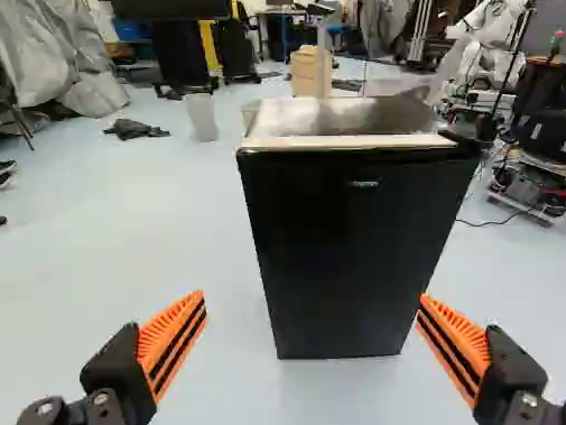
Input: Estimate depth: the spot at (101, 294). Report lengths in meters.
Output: Roughly 1.289 m from the viewpoint.
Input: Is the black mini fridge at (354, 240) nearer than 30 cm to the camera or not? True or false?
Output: false
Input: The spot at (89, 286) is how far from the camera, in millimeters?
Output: It's 1334 mm away.
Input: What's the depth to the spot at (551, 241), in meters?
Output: Looks like 1.319 m.
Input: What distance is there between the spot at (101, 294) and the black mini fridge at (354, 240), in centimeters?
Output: It comes to 124.1 cm.
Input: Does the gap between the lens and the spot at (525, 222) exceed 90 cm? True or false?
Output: true
